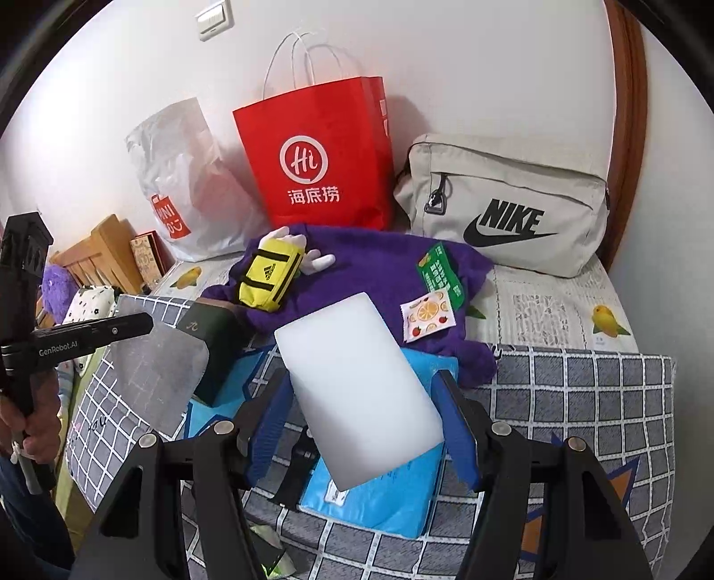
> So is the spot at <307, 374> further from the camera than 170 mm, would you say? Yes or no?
no
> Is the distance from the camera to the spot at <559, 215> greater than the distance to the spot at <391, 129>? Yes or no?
no
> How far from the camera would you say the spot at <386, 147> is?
402 mm
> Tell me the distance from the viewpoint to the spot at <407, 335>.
306 mm
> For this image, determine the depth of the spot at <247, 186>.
514 mm
